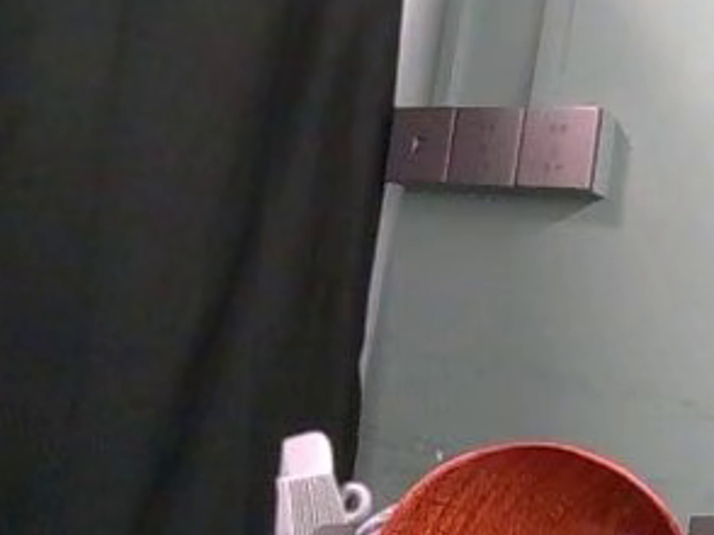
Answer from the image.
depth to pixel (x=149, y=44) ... 95 centimeters.
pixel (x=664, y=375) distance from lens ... 88 centimeters.
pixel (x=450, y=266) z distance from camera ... 104 centimeters.
